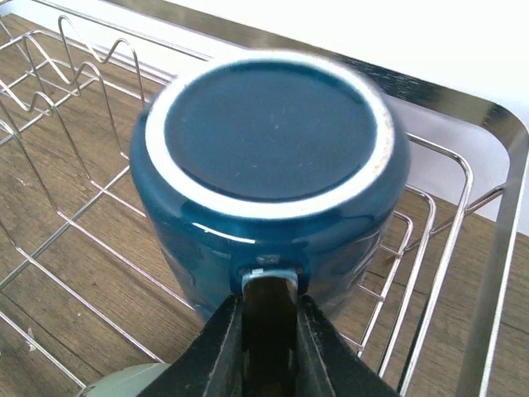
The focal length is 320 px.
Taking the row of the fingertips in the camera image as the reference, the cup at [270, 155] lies above it.
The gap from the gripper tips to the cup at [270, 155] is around 48mm.
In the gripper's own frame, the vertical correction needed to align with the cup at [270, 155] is 47mm up.
